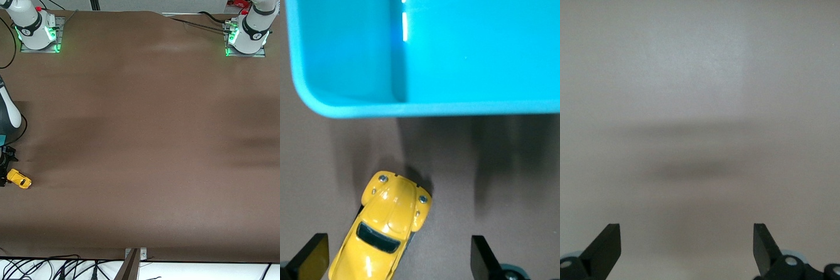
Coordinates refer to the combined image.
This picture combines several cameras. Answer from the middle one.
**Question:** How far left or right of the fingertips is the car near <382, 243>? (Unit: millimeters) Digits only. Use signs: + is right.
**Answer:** -13

